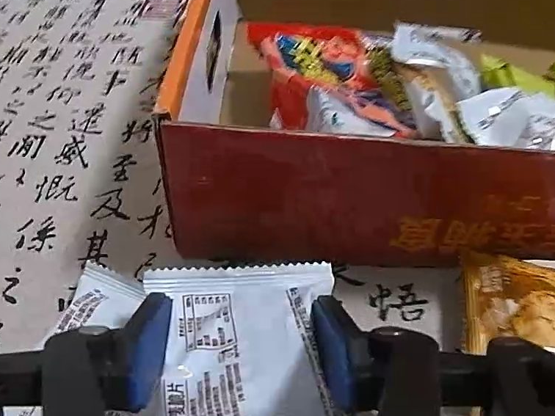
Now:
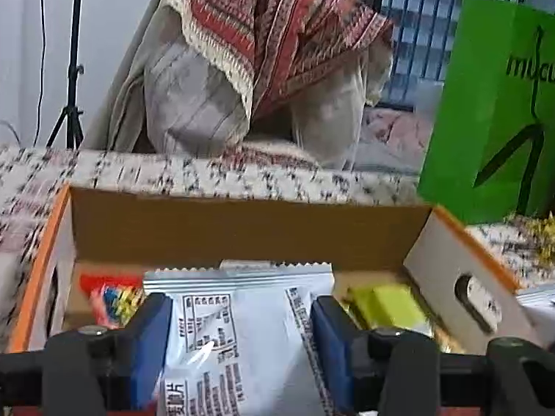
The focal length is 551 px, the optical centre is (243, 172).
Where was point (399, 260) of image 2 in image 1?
out of view
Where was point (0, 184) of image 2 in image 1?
out of view
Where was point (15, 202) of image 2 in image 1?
out of view
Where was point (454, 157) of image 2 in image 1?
out of view
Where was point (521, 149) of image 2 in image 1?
out of view
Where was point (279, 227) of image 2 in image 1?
out of view
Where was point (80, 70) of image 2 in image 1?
out of view
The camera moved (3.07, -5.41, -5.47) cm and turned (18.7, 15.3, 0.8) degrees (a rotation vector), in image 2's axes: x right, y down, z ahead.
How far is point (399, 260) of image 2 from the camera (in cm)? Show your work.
Match in image 1: out of view, so can't triangulate
Depth ≈ 50.2 cm
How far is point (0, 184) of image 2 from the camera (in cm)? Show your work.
Match in image 1: out of view, so can't triangulate
Depth ≈ 56.3 cm
